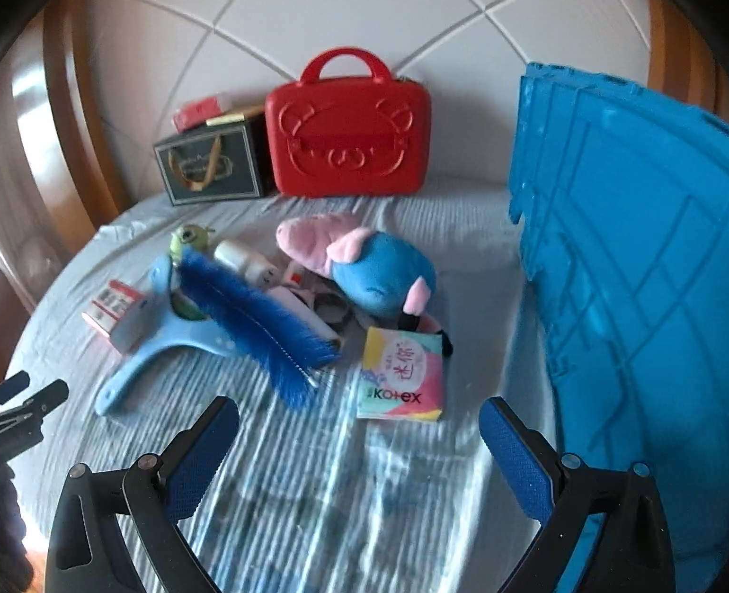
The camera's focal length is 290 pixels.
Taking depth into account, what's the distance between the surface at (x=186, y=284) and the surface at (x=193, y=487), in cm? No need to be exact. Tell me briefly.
Straight-line distance, the surface at (x=186, y=284) to the surface at (x=193, y=487): 37 cm.
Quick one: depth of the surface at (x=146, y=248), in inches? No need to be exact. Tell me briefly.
In this image, the depth of the surface at (x=146, y=248) is roughly 19 in.
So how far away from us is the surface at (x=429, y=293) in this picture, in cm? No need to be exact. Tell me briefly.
From the viewpoint of this photo, the surface at (x=429, y=293) is 28 cm away.
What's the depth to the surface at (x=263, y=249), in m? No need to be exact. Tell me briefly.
The distance from the camera to the surface at (x=263, y=249) is 0.45 m.
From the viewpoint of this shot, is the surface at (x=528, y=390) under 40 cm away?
yes
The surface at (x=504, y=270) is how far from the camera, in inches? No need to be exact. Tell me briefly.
The camera sees the surface at (x=504, y=270) at a depth of 16 in.
